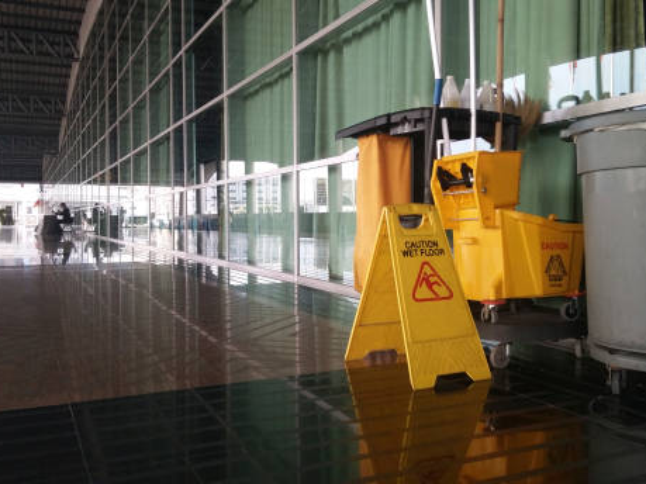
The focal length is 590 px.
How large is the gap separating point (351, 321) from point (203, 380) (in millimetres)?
1926

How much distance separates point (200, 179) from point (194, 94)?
158cm

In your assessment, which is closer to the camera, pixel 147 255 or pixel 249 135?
pixel 249 135

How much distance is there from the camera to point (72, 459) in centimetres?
188

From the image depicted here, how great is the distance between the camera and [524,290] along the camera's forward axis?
292cm

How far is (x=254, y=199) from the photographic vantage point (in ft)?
27.6

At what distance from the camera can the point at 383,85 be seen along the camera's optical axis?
17.9 ft

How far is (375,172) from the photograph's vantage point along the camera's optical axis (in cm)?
375

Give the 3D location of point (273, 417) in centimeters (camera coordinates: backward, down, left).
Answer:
(-228, 68, 19)

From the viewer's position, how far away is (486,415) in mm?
2231

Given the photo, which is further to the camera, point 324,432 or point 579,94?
point 579,94

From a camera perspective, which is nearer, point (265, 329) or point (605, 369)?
point (605, 369)

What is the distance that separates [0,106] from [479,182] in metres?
37.2

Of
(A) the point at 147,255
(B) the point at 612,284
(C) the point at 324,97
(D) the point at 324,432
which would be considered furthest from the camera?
(A) the point at 147,255

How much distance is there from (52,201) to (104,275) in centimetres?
4434

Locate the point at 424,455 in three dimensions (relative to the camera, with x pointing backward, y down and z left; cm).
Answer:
(-184, 67, -32)

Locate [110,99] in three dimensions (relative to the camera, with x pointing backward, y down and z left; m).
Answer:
(-20.57, -4.92, 7.31)

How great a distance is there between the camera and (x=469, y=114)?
3.24 m

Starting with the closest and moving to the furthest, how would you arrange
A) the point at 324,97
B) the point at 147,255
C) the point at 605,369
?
the point at 605,369
the point at 324,97
the point at 147,255

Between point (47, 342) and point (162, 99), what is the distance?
10.5 meters

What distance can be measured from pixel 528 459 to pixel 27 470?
152 cm

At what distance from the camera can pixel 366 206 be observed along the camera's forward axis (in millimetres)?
3910

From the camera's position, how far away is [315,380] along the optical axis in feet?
9.24
